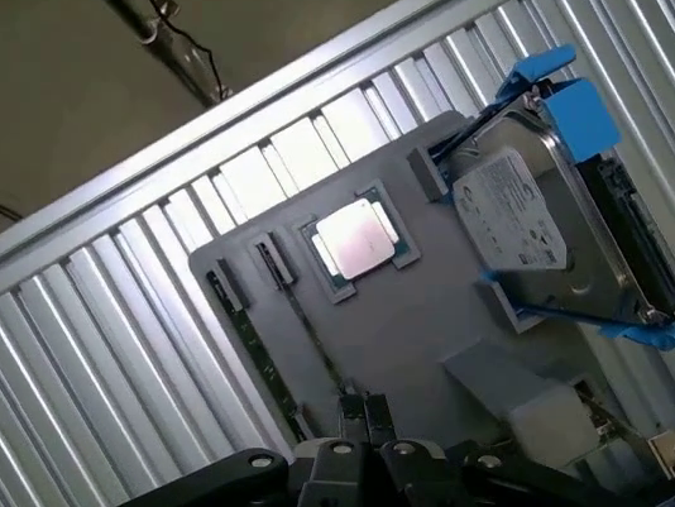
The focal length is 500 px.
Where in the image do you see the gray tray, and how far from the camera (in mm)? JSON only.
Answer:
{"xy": [426, 342], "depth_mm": 328}

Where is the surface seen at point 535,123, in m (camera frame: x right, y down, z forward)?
(0.075, -0.049, 0.191)

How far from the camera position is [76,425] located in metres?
0.333

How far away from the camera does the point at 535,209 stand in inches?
8.64

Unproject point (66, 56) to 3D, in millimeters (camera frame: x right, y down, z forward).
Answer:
(-635, -462, 1151)

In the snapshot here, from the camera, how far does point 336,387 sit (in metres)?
0.326

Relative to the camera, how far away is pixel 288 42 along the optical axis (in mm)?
1132

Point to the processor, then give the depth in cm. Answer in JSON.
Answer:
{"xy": [355, 238], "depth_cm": 31.5}

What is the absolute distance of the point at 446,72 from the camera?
34.0 centimetres

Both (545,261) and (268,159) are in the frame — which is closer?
(545,261)

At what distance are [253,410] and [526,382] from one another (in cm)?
19.1

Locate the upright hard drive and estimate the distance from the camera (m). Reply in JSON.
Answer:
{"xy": [521, 209], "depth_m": 0.231}

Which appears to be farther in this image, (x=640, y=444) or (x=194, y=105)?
(x=194, y=105)

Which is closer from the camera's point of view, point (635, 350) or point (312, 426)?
point (312, 426)

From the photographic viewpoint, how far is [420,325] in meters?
0.328

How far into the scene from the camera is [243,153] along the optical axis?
13.32 inches

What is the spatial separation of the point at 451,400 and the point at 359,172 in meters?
0.162

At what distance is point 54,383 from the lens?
1.096ft

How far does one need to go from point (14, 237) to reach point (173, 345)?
133 mm

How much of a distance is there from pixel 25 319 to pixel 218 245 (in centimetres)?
14.6
